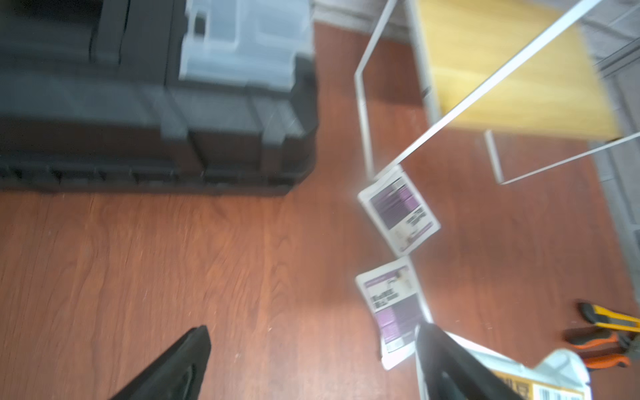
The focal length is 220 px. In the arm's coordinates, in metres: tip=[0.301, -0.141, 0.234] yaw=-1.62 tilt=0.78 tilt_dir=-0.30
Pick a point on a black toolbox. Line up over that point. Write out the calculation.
Black toolbox: pixel (105, 125)
Spot straight below the gripper: (276, 292)
Gap right in the image ≈ -0.131 m
Gap up in the image ≈ 0.114 m
Image right, in the arm's axes = (cos(yaw), sin(yaw)) = (cos(-1.62), sin(-1.62)) = (-0.049, -0.999)
Image up, in the arm's axes = (-sin(yaw), cos(yaw)) = (0.999, -0.049)
Move = gap right × image right + gap up × image up = -0.131 × (-0.049, -0.999) + 0.114 × (0.999, -0.049) = (0.120, 0.125) m
Goal = tip + move = (0.301, -0.141) + (0.120, 0.125) = (0.421, -0.016) m
Distance to move = √(0.120² + 0.125²) = 0.173 m
Lined up before the move (within 0.02 m)? 0.173 ≥ 0.02, so no
